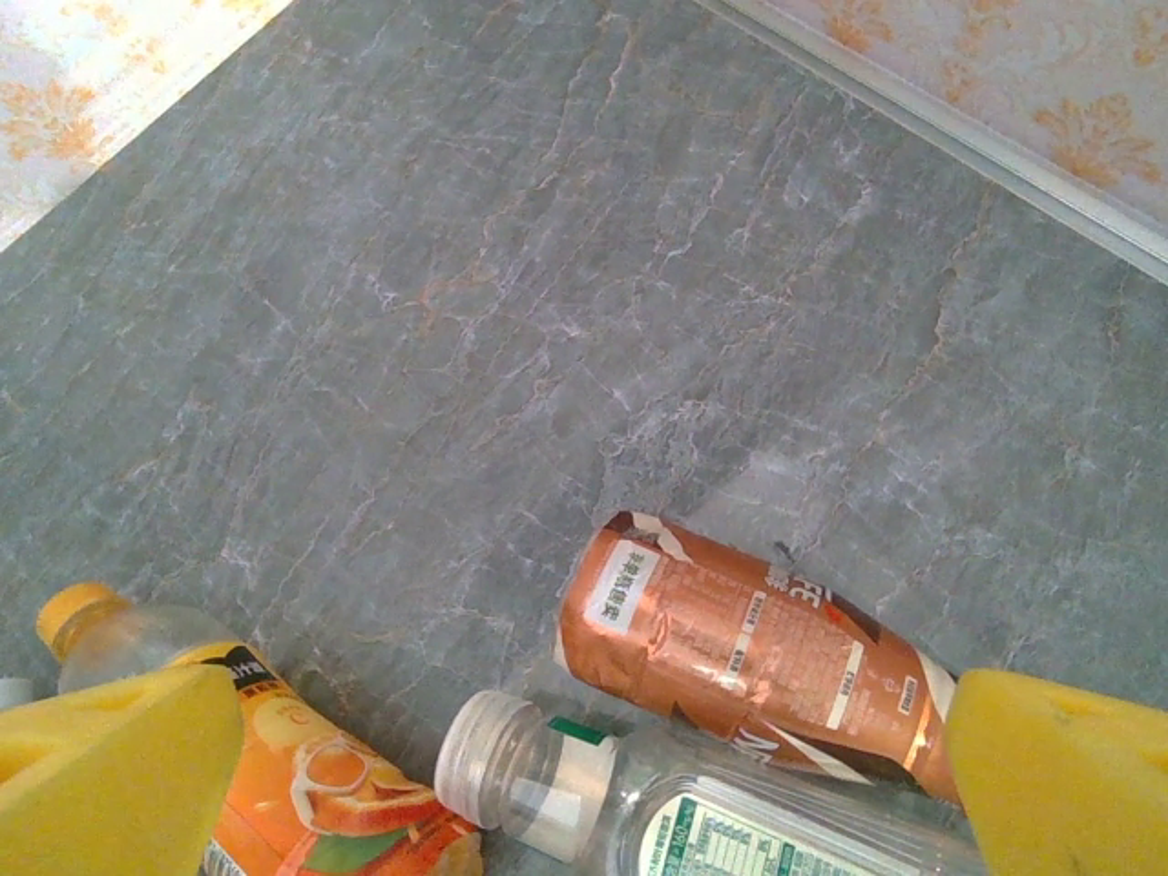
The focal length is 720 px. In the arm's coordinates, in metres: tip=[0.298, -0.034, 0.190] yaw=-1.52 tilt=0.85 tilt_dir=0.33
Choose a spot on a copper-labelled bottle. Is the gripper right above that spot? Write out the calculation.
Copper-labelled bottle: pixel (767, 659)
Going straight down, the gripper lands at: (722, 699)
Gap right in the image ~ 0.014 m
Gap up in the image ~ 0.010 m
Image right, in the arm's axes = (cos(yaw), sin(yaw)) = (cos(-1.52), sin(-1.52)) = (0.051, -0.999)
Image up, in the arm's axes = (-sin(yaw), cos(yaw)) = (0.999, 0.051)
Move = gap right * image right + gap up * image up = 0.014 * (0.051, -0.999) + 0.010 * (0.999, 0.051) = (0.011, -0.013) m
Target = tip + move = (0.298, -0.034) + (0.011, -0.013) = (0.309, -0.047) m
Length of the move = sqrt(0.011**2 + (-0.013)**2) = 0.017 m
Lined up (within 0.02 m)? 0.017 < 0.02, so yes
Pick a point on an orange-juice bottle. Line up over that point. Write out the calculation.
Orange-juice bottle: pixel (302, 776)
Going straight down, the gripper lands at: (722, 699)
Gap right in the image ~ -0.136 m
Gap up in the image ~ -0.023 m
Image right, in the arm's axes = (cos(yaw), sin(yaw)) = (cos(-1.52), sin(-1.52)) = (0.051, -0.999)
Image up, in the arm's axes = (-sin(yaw), cos(yaw)) = (0.999, 0.051)
Move = gap right * image right + gap up * image up = -0.136 * (0.051, -0.999) + (-0.023) * (0.999, 0.051) = (-0.030, 0.135) m
Target = tip + move = (0.298, -0.034) + (-0.030, 0.135) = (0.268, 0.101) m
Length of the move = sqrt((-0.030)**2 + 0.135**2) = 0.138 m
Lined up before the move (within 0.02 m)? 0.138 >= 0.02, so no
